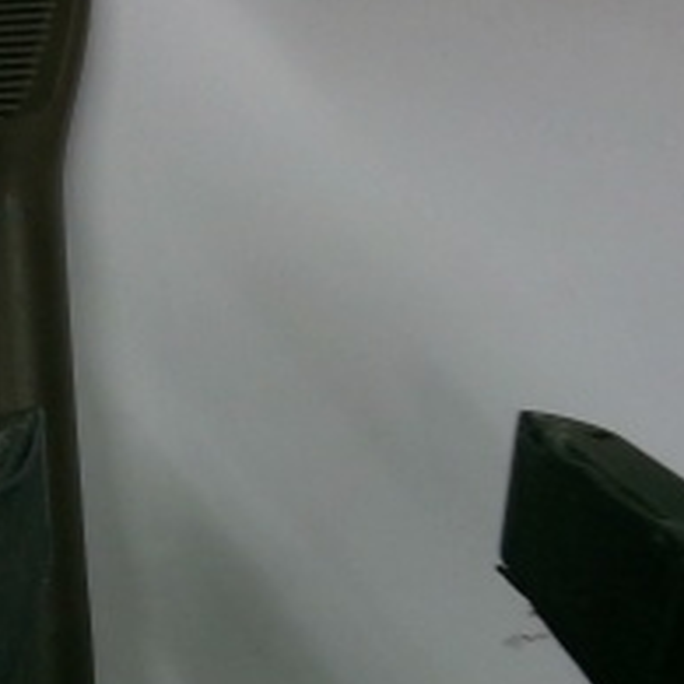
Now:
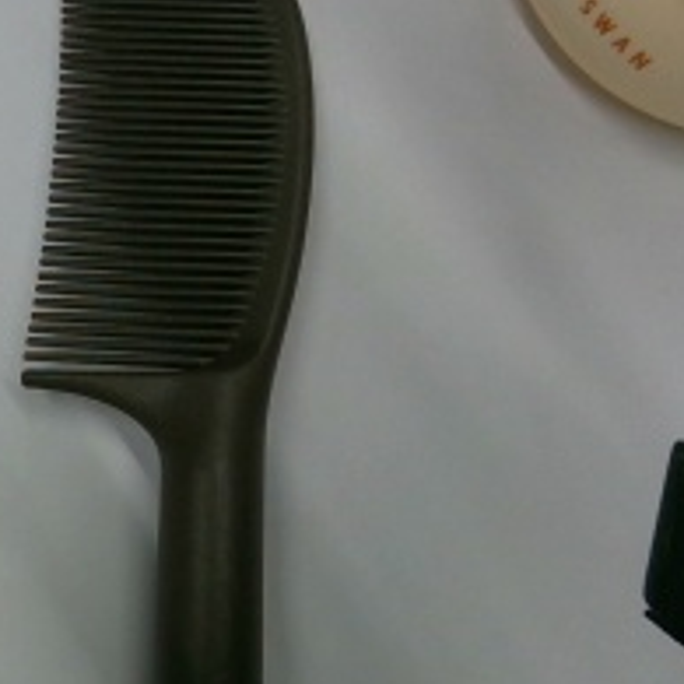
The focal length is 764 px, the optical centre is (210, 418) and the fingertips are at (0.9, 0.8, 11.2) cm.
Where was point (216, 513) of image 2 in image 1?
[11, 234]
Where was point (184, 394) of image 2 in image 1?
out of view
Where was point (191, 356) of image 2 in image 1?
out of view
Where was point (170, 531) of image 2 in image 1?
out of view
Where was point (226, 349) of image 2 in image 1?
[18, 96]
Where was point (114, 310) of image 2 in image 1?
out of view
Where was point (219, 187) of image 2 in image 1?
out of view
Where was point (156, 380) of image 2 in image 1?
out of view
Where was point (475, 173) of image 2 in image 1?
out of view
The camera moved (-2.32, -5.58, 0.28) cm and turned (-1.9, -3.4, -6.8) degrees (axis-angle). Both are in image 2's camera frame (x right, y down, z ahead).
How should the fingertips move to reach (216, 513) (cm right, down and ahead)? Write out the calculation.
Same point in image 1: (11, 234)
Lens distortion: small
Corrected for the turn = (11, 234) rotated by (1.9, 3.4, 6.8) degrees = (82, 190)
Parallax in y = 190 - 513 = -323 px
Pixels from centre = 190 - 418 = -228 px
Depth = (focal length × move down - pixels from centre × move ahead) / parallax = (764 × (-5.58) - (-228) × 0.28) / (-323) = (-4263.12 - (-63.84)) / (-323) = -4199.28 / (-323) = 13.0 cm
Right of the camera = (x - centre x) × depth / focal length = (216 - 210) × 13.0 / 764 = 0.1 cm
Down from the camera = (y - centre y) × depth / focal length = (513 - 418) × 13.0 / 764 = 1.6 cm
From the fingertips = (right, down, depth) - fingertips = (0.1, 1.6, 13.0) - (0.9, 0.8, 11.2) = (-0.8, 0.8, 1.8) cm
Between the fingers? maybe
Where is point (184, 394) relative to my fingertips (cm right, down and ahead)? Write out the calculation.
Same point in image 1: out of view, so can't triangulate
Estimated depth ≈ 13.6 cm
Right of the camera = (x - centre x) × depth / focal length = (184 - 210) × 13.6 / 764 = -0.5 cm
Down from the camera = (y - centre y) × depth / focal length = (394 - 418) × 13.6 / 764 = -0.4 cm
From the fingertips = (right, down, depth) - fingertips = (-0.5, -0.4, 13.6) - (0.9, 0.8, 11.2) = (-1.4, -1.2, 2.4) cm
Between the fingers? no
